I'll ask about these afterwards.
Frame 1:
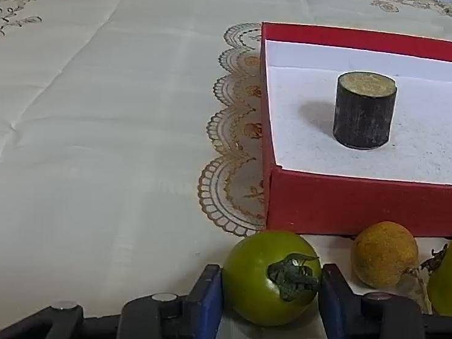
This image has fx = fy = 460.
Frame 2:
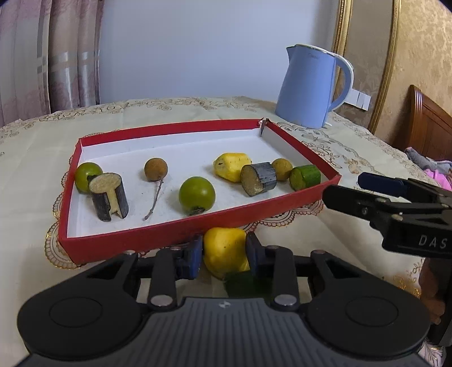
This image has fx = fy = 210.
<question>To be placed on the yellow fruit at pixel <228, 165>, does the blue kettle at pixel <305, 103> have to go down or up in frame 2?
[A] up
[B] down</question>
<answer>B</answer>
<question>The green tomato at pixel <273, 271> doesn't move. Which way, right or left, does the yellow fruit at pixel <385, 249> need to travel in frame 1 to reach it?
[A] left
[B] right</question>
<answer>A</answer>
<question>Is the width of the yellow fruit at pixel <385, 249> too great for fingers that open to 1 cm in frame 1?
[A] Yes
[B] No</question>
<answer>A</answer>
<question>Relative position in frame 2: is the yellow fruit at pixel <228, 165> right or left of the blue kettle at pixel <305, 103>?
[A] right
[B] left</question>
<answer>B</answer>
